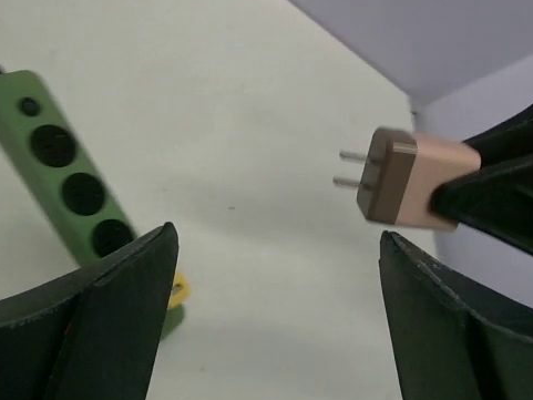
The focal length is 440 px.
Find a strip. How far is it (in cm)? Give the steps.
Position in the image: (59, 167)
Edges: (24, 182), (80, 146)
Apparent size = √((80 - 24)² + (182 - 146)²) = 67 px
True size ≈ 5.0 cm
Distance from the camera = focal length × true size / apparent size = 440 × 5.0 / 67 = 32.8 cm
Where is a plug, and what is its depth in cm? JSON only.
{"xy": [402, 177], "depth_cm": 18.4}
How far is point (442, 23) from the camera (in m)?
0.82
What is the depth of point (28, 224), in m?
0.34
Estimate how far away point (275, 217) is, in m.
0.55
